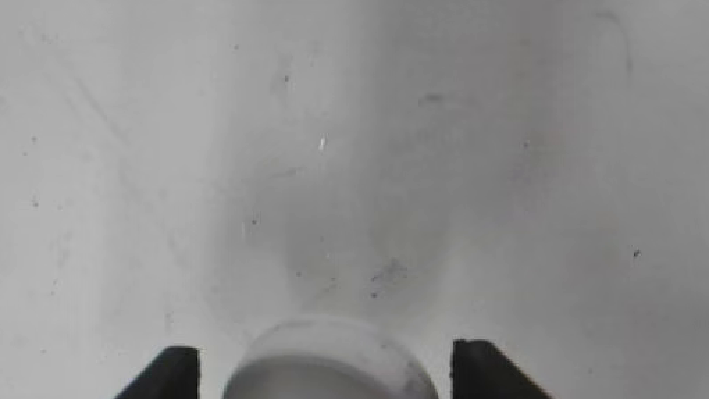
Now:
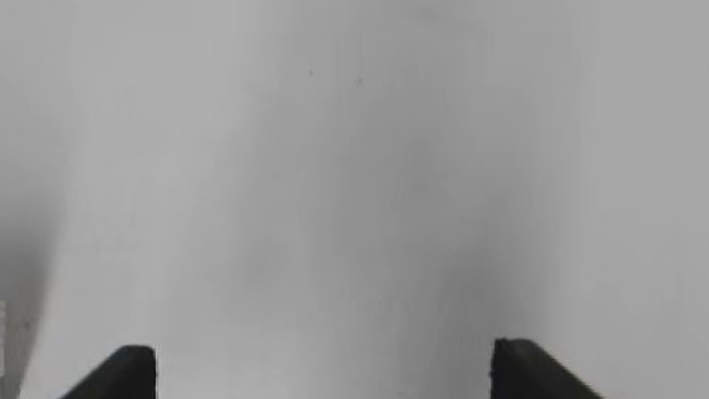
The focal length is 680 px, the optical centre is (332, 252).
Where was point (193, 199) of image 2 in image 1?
out of view
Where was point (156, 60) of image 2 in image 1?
out of view
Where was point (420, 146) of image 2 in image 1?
out of view
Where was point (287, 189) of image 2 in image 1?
out of view
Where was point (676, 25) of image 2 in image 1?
out of view
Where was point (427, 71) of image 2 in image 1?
out of view
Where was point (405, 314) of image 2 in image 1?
out of view
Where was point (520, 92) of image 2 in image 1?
out of view
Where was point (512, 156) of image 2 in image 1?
out of view
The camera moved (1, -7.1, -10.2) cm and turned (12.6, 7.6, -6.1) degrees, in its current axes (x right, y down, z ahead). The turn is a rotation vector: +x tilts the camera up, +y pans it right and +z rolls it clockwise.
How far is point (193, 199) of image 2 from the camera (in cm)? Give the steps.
Same point in image 1: out of view, so can't triangulate
Estimated depth ≈ 27.1 cm
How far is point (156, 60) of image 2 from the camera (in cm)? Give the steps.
Same point in image 1: out of view, so can't triangulate
Estimated depth ≈ 27.3 cm
